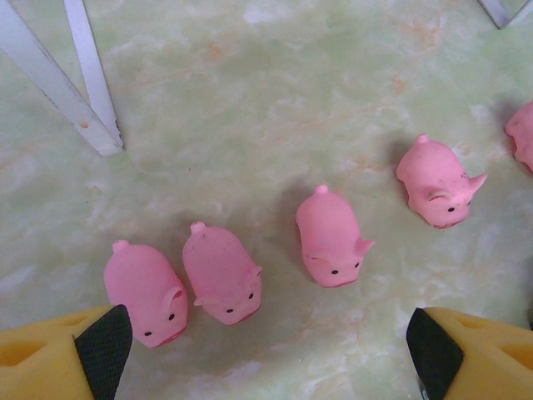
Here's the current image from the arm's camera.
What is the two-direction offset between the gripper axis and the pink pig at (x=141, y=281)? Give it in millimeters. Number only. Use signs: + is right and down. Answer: (-56, 27)
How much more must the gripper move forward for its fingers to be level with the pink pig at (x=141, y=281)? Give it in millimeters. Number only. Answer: 37
